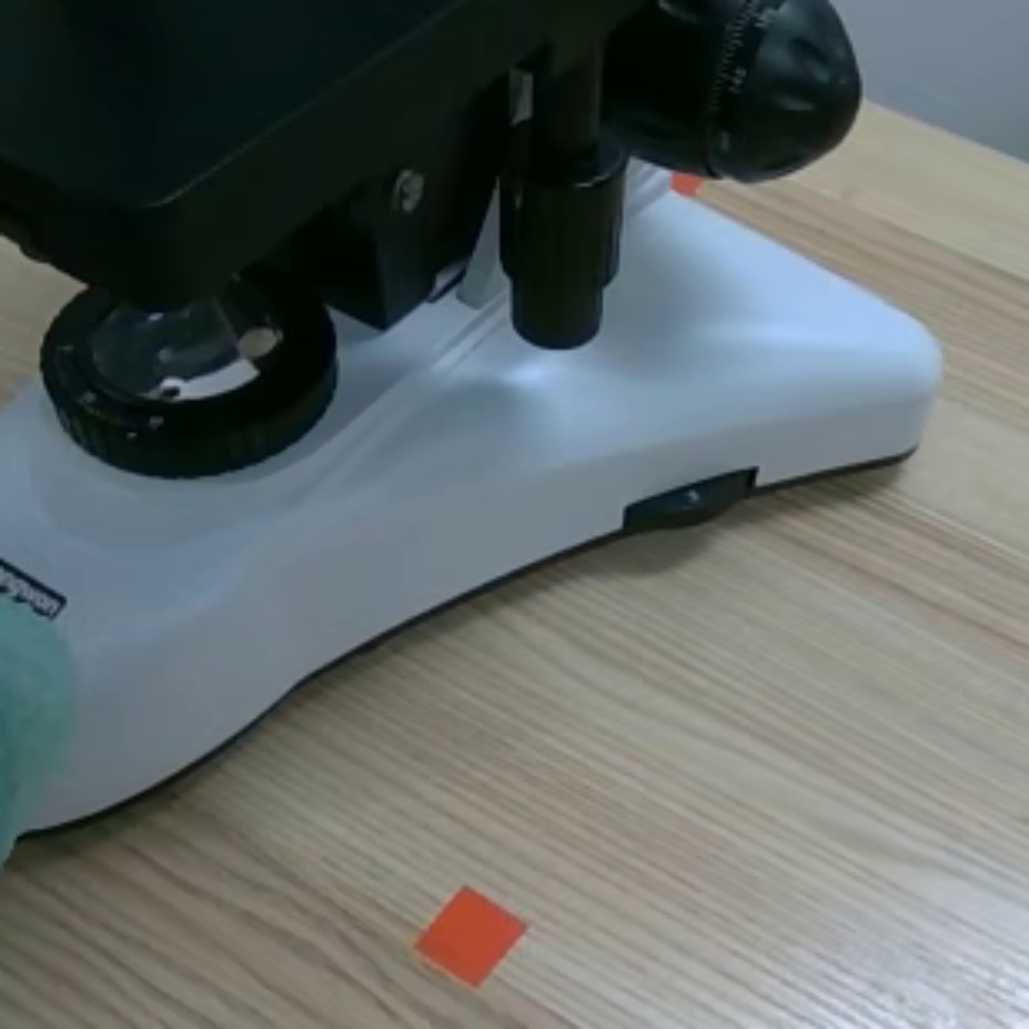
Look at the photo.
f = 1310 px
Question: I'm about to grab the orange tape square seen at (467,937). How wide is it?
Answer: About 2.0 cm across.

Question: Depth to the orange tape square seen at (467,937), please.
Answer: Its depth is about 31.0 cm.

